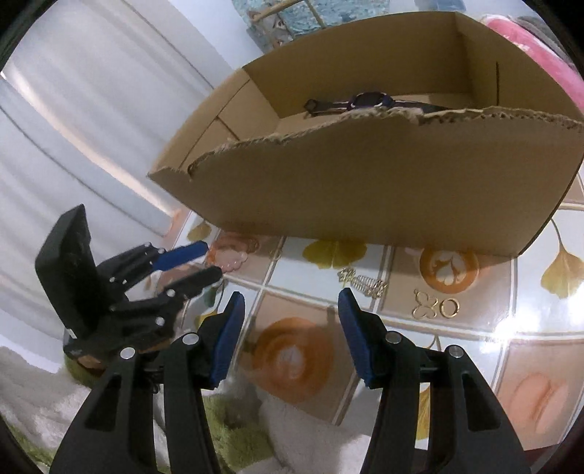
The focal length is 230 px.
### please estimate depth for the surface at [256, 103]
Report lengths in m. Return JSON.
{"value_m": 0.282}

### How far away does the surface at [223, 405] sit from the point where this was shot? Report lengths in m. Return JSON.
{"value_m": 0.153}

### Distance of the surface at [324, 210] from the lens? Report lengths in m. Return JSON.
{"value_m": 0.138}

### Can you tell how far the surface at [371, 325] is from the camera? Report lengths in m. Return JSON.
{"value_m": 0.086}

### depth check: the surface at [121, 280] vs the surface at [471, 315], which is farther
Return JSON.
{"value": "surface at [121, 280]"}

